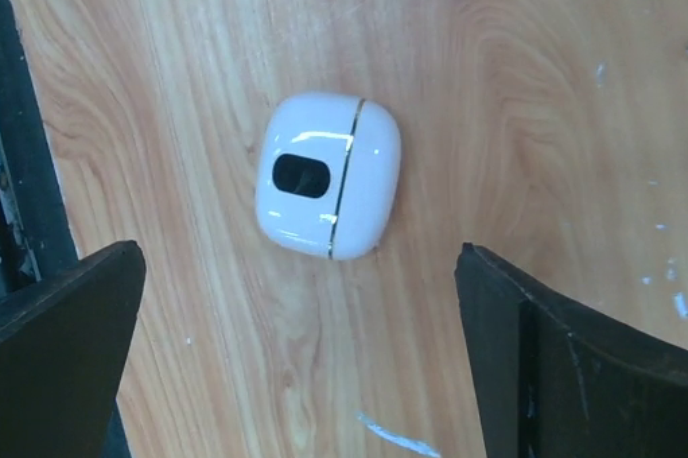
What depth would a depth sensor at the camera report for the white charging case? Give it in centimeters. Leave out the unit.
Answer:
17.9
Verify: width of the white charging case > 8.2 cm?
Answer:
No.
